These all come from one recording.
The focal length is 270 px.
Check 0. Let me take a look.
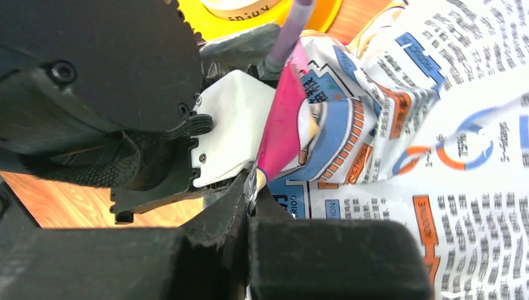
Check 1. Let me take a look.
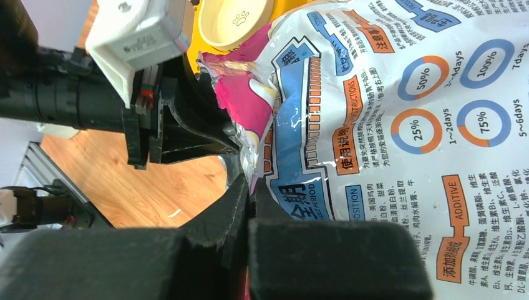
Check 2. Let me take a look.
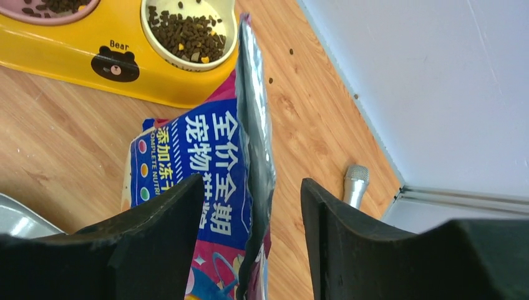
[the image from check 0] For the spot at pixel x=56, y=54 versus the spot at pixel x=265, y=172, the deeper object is the spot at pixel x=265, y=172.
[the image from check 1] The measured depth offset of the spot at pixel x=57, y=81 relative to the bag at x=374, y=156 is 4.6 cm.
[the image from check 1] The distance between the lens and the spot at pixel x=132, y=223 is 52.8 cm.
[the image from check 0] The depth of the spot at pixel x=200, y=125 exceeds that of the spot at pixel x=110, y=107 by 7.6 cm.
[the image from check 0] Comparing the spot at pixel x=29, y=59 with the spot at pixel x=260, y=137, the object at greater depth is the spot at pixel x=260, y=137.
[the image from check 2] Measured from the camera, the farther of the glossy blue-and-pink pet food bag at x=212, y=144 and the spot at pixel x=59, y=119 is the spot at pixel x=59, y=119.
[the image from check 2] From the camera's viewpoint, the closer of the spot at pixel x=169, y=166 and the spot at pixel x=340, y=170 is the spot at pixel x=169, y=166.
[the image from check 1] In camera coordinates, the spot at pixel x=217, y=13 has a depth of 44.3 cm.
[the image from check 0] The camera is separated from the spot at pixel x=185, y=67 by 10.3 cm.
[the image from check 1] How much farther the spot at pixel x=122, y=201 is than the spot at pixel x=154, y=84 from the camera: 36.9 cm.
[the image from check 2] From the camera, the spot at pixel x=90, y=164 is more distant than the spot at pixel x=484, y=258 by 30.7 cm.
